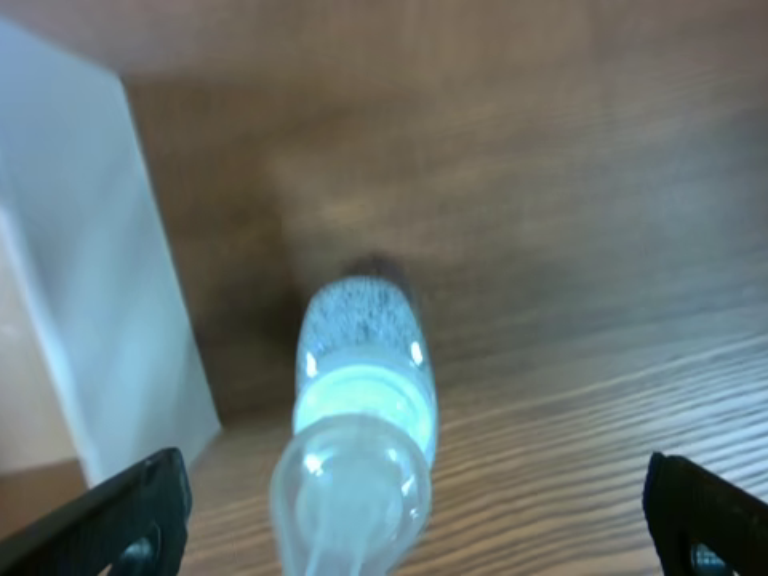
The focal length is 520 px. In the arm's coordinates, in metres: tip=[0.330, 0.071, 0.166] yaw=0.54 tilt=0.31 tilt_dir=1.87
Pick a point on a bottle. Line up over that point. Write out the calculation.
Bottle: pixel (351, 479)
Where the gripper would land: (406, 310)
Error right in the picture ~ -0.017 m
Error up in the picture ~ -0.019 m
Picture right, in the arm's axes = (cos(yaw), sin(yaw)) = (cos(0.54), sin(0.54)) = (0.858, 0.514)
Picture up, in the arm's axes = (-sin(yaw), cos(yaw)) = (-0.514, 0.858)
Move = error right * picture right + error up * picture up = -0.017 * (0.858, 0.514) + (-0.019) * (-0.514, 0.858) = (-0.005, -0.025) m
New position = tip + move = (0.330, 0.071) + (-0.005, -0.025) = (0.325, 0.046) m
Length of the move = sqrt((-0.005)**2 + (-0.025)**2) = 0.025 m
Lined up before the move (within 0.02 m)? 0.025 >= 0.02, so no
